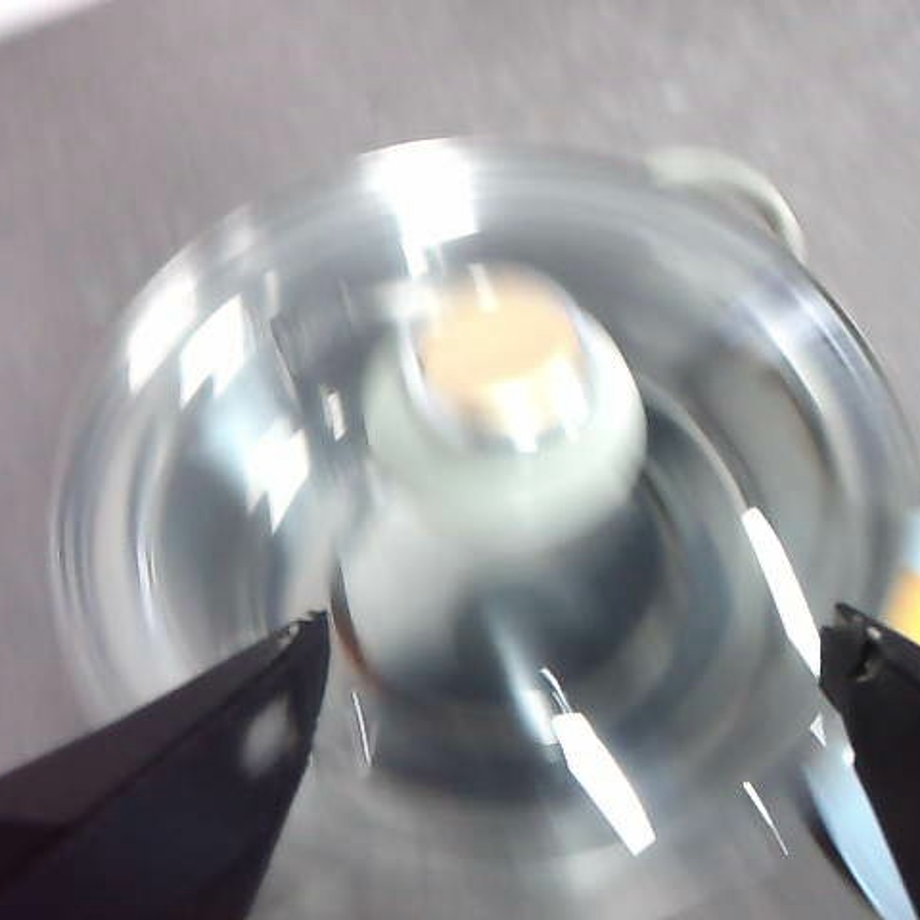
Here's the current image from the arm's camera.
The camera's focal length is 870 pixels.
If I wanted my jaws lined up with the knob at (497, 411), how far would I slide sideways?
=> Left by 2 centimeters
How far does the TCP still need to travel forward to reach the level of the knob at (497, 411)?
=> 7 centimeters
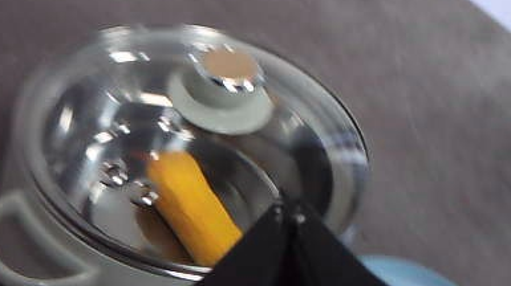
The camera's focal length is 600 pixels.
If I wanted my jaws lined up with the corn, how far would I slide sideways?
=> Left by 7 centimeters
How far does the TCP still need to travel forward to reach the level of the corn?
=> 26 centimeters
